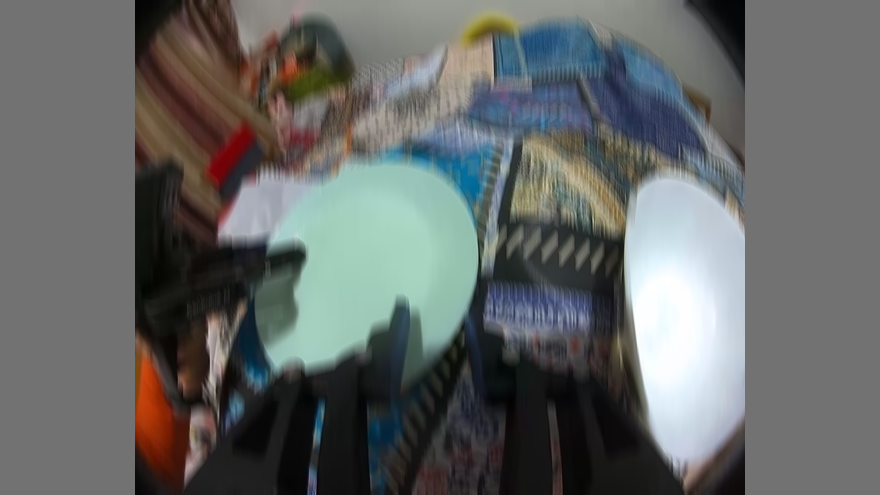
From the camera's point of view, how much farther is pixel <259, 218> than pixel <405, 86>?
6.7 cm
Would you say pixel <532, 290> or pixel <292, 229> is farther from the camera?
pixel <292, 229>
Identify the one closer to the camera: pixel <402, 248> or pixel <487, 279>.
pixel <487, 279>
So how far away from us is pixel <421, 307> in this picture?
12.4 cm
